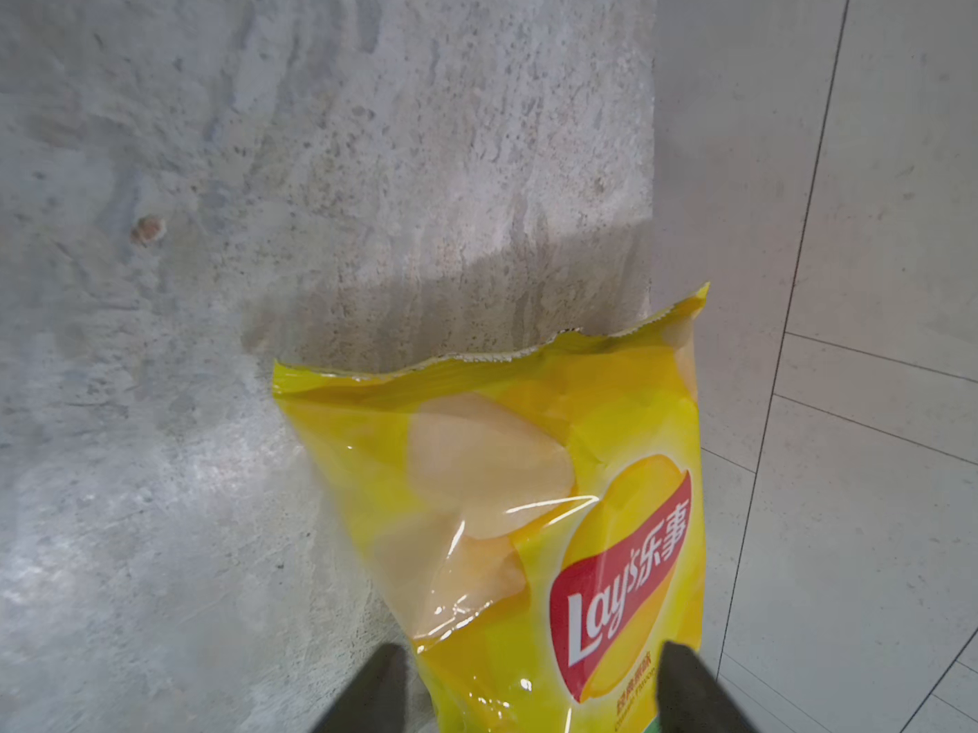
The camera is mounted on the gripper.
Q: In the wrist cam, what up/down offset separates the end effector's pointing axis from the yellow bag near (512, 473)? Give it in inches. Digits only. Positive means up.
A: +0.6
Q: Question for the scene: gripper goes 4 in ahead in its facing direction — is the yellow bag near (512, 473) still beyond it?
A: no
